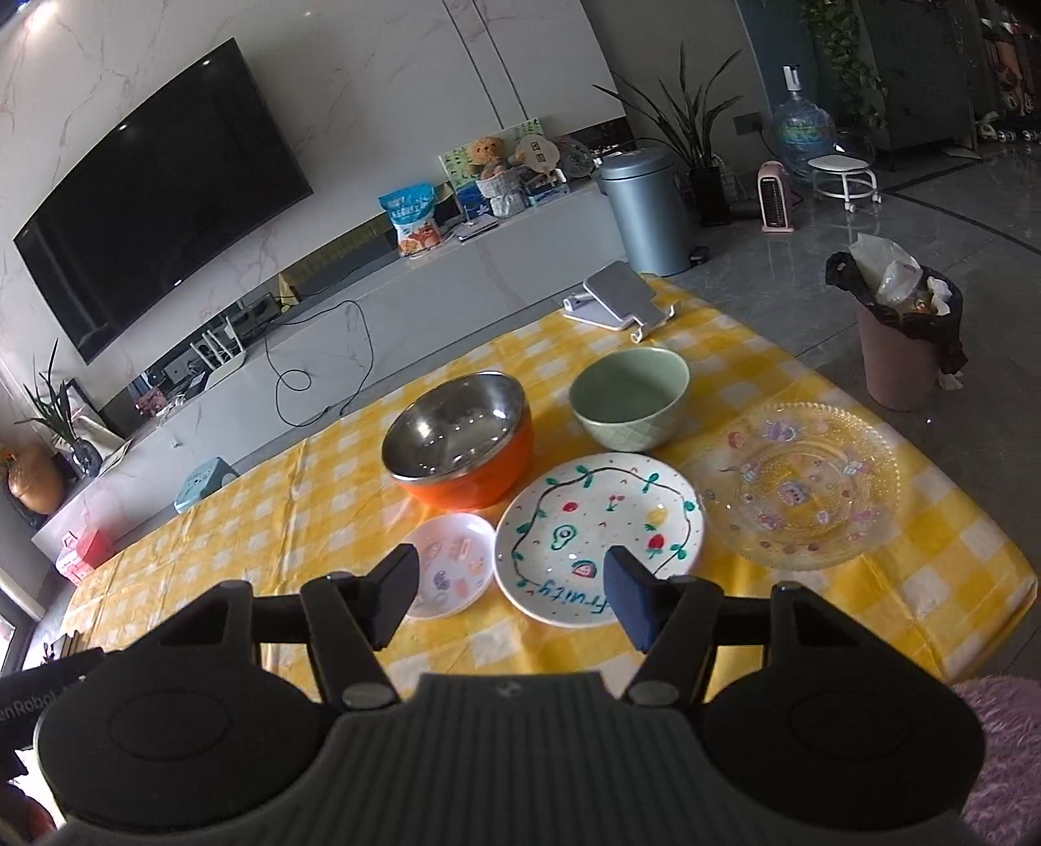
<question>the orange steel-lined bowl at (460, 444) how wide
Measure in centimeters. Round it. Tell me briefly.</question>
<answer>Around 12 centimeters, I'd say.</answer>
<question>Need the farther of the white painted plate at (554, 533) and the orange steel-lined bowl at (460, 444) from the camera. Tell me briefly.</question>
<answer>The orange steel-lined bowl is more distant.</answer>
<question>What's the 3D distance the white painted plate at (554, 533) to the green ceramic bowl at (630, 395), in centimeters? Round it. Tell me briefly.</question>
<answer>It comes to 14 centimeters.</answer>
